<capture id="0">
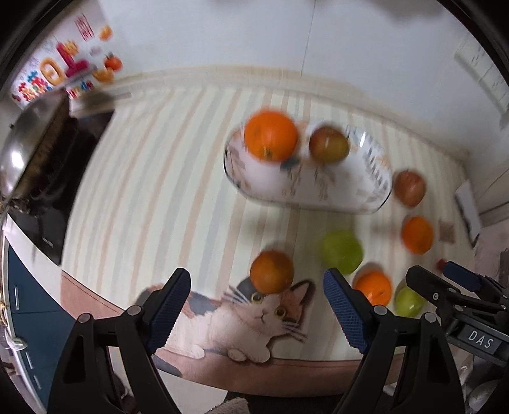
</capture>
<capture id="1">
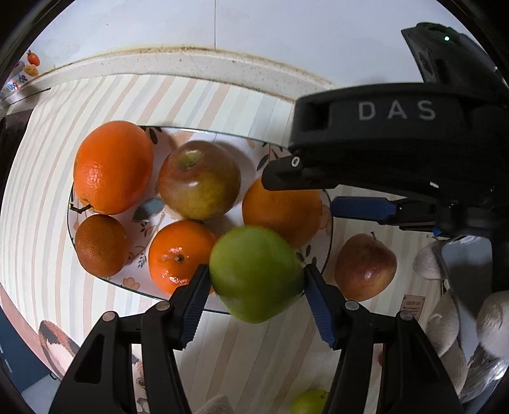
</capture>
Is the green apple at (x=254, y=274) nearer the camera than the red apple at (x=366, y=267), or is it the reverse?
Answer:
green apple
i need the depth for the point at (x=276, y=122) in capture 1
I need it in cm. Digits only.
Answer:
20.8
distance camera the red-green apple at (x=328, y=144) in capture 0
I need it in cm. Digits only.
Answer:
24.5
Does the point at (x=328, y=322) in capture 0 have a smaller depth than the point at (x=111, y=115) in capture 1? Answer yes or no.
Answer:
no
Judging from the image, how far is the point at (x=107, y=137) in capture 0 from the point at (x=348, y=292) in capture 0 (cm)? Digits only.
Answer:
50.9
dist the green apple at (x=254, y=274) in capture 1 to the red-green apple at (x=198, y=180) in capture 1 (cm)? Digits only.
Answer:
7.2
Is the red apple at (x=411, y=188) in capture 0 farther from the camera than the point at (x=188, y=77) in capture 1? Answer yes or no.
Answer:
yes
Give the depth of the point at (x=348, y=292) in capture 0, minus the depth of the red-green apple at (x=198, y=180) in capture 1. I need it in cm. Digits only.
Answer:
-4.1
